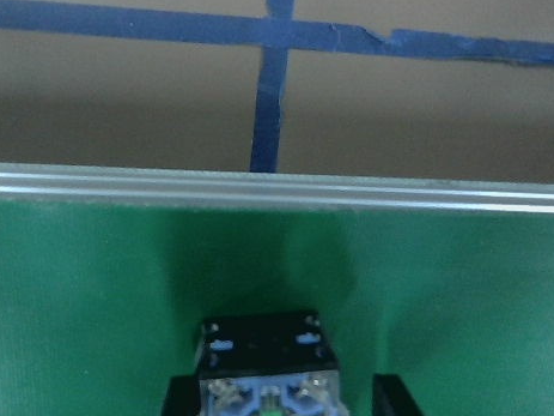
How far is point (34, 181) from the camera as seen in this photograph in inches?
5.52

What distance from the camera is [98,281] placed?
0.476 feet

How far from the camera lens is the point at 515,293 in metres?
0.164

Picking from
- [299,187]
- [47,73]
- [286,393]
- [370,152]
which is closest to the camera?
[286,393]

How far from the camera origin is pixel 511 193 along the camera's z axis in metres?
0.165

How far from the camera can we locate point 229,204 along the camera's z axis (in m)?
0.144

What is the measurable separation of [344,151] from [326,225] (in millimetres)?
72

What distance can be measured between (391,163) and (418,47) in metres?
0.044

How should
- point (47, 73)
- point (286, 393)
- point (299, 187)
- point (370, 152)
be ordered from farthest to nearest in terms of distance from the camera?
point (370, 152), point (47, 73), point (299, 187), point (286, 393)

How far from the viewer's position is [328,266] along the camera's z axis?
153 millimetres

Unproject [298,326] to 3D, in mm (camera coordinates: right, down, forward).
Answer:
(6, 32, 150)

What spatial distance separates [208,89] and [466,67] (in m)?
0.096

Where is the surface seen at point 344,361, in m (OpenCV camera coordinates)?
(0.019, 0.044, 0.163)

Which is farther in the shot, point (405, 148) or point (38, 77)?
point (405, 148)

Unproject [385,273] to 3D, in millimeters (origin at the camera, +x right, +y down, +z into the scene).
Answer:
(30, 18, 156)

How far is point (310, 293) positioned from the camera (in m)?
0.155

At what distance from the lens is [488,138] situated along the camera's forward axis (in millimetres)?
222

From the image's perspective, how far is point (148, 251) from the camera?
145mm

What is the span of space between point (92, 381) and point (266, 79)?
0.117m

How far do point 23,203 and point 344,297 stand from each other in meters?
0.089

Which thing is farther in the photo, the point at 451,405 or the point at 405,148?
the point at 405,148

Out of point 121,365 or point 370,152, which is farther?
point 370,152

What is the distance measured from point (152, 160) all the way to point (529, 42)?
0.147 meters
